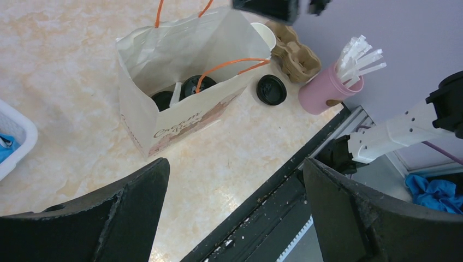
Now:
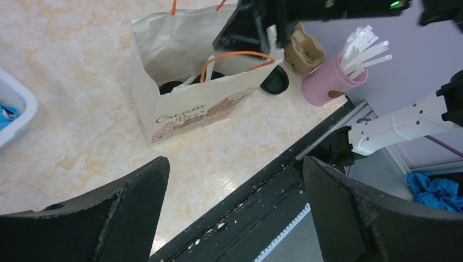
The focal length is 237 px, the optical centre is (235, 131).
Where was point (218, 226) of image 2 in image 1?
[226, 244]
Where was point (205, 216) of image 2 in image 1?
[212, 234]
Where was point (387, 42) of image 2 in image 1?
[380, 50]
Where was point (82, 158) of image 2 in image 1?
[84, 183]
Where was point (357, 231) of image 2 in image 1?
on the gripper
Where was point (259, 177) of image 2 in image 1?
[263, 189]
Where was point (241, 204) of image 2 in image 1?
[247, 219]
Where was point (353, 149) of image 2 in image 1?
[353, 158]
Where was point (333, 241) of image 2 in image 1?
on the gripper
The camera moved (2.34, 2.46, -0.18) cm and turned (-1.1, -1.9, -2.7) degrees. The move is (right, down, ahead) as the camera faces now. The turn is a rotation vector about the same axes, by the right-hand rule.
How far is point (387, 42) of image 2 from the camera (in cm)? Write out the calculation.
In image 1: (380, 50)
Lens distortion: small
With the camera's turn undone = (380, 50) rotated by (1.1, 1.9, 2.7) degrees = (396, 50)
Parallax in x = 396 - 387 = 9 px, too small to triangulate
Depth ≈ 60.4 cm
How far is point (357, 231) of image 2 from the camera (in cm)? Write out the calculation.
In image 1: it moves with the camera, so can't triangulate
Depth ≈ 8.3 cm
